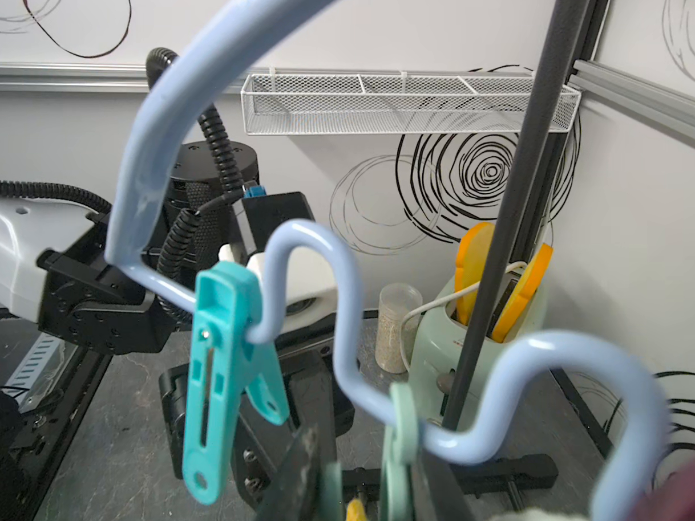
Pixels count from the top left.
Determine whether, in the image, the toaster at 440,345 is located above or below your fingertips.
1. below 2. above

2.

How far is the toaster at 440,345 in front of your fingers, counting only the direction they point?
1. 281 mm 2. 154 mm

1.

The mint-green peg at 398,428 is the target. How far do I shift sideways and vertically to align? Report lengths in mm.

right 7 mm, up 14 mm

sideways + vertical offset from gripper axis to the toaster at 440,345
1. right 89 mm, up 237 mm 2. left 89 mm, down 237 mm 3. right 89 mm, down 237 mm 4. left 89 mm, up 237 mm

3.

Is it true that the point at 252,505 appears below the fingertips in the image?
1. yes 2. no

1.

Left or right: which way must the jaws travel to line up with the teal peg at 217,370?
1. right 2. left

2.

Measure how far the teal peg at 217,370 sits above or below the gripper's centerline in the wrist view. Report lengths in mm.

up 19 mm

